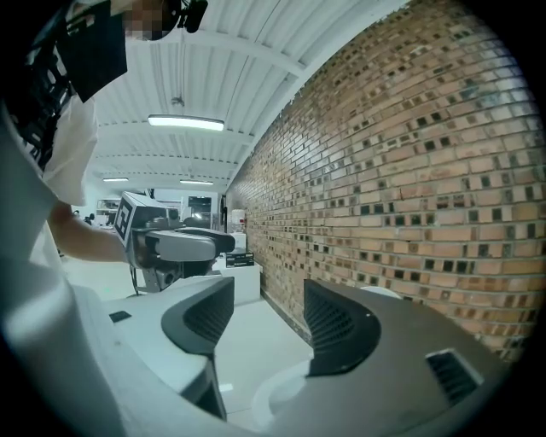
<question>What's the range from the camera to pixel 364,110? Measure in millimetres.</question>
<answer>524 millimetres</answer>
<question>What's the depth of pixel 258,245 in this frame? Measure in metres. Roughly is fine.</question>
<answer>1.89 metres</answer>
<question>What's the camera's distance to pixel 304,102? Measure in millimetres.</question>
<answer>992 millimetres</answer>
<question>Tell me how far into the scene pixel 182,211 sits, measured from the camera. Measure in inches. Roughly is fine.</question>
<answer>171 inches</answer>
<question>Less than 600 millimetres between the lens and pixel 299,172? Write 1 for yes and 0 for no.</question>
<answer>0</answer>
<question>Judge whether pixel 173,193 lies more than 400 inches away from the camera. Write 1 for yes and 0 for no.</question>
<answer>0</answer>
